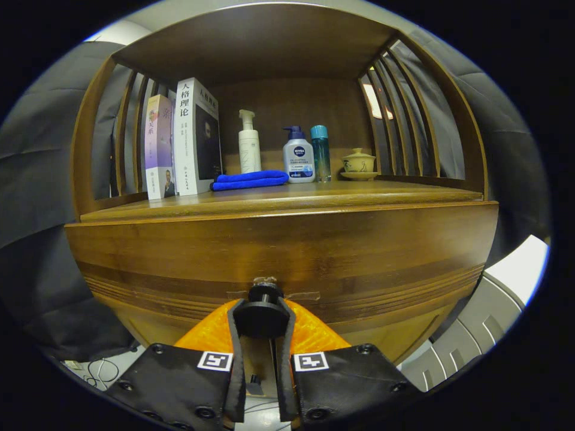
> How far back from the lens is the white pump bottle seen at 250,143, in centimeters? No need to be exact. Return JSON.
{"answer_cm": 37}
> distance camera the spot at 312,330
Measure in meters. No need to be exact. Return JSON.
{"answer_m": 0.09}
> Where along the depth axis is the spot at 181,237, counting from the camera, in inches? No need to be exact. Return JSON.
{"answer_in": 6}
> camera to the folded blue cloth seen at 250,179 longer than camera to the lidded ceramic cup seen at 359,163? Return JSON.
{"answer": false}
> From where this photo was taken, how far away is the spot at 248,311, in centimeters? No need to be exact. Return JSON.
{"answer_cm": 11}
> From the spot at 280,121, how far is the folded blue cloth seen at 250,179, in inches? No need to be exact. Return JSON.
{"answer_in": 10}
